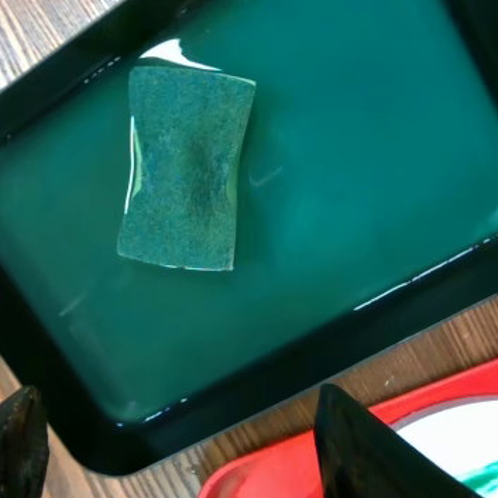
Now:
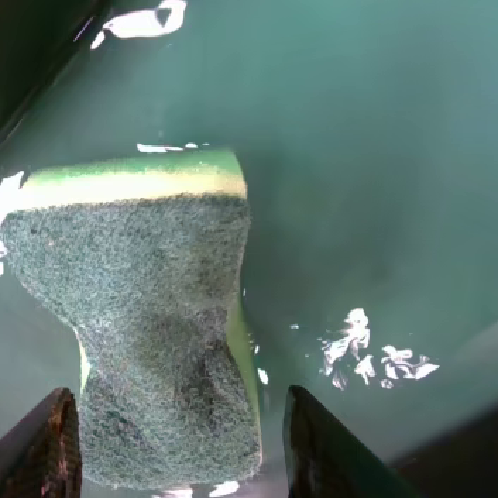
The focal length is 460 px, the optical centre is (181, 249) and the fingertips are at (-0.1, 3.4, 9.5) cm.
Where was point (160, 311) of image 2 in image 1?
[197, 140]
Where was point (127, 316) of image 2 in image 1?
[179, 134]
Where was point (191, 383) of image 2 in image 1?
[200, 199]
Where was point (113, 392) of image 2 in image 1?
[162, 185]
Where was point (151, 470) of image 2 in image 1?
[163, 250]
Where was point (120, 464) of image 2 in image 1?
[146, 242]
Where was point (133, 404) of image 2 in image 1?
[167, 198]
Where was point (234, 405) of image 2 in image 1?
[222, 221]
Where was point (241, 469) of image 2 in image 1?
[218, 261]
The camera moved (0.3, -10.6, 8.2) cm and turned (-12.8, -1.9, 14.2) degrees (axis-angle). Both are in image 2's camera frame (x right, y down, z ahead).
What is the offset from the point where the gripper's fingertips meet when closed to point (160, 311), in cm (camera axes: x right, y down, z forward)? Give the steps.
In image 1: (197, 140)
Lens distortion: small
Corrected for the turn = (197, 140) rotated by (12.8, 1.9, -14.2) degrees = (171, 22)
Disparity in y = 22 − 311 = -289 px
Pixels from centre = 22 − 249 = -227 px
Depth = (focal length × move down − pixels from centre × move ahead) / disparity = (460 × (-10.6) − (-227) × 8.2) / (-289) = (-4876 − (-1861.4)) / (-289) = -3014.6 / (-289) = 10.4 cm
Right of the camera = (x − centre x) × depth / focal length = (160 − 181) × 10.4 / 460 = -0.5 cm
Down from the camera = (y − centre y) × depth / focal length = (311 − 249) × 10.4 / 460 = 1.4 cm
From the fingertips = (right, down, depth) − fingertips = (-0.5, 1.4, 10.4) − (-0.1, 3.4, 9.5) = (-0.4, -2.0, 0.9) cm
Between the fingers? no
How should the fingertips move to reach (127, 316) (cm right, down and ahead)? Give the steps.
In image 1: (179, 134)
Lens distortion: small
Corrected for the turn = (179, 134) rotated by (12.8, 1.9, -14.2) degrees = (151, 20)
Disparity in y = 20 − 316 = -296 px
Pixels from centre = 20 − 249 = -229 px
Depth = (focal length × move down − pixels from centre × move ahead) / disparity = (460 × (-10.6) − (-229) × 8.2) / (-296) = (-4876 − (-1877.8)) / (-296) = -2998.2 / (-296) = 10.1 cm
Right of the camera = (x − centre x) × depth / focal length = (127 − 181) × 10.1 / 460 = -1.2 cm
Down from the camera = (y − centre y) × depth / focal length = (316 − 249) × 10.1 / 460 = 1.5 cm
From the fingertips = (right, down, depth) − fingertips = (-1.2, 1.5, 10.1) − (-0.1, 3.4, 9.5) = (-1.1, -1.9, 0.6) cm
Between the fingers? maybe
